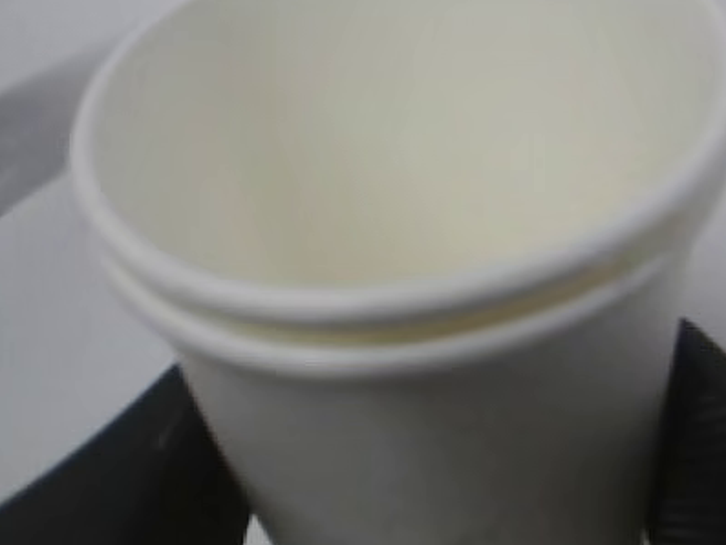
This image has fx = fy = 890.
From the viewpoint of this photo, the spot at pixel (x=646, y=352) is 0.087 metres away.
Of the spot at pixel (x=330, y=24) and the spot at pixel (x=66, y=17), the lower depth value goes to the spot at pixel (x=330, y=24).
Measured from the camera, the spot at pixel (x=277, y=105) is 0.119 metres away.
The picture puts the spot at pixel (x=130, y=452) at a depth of 0.091 metres.
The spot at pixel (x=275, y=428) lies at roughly 0.085 metres from the camera.
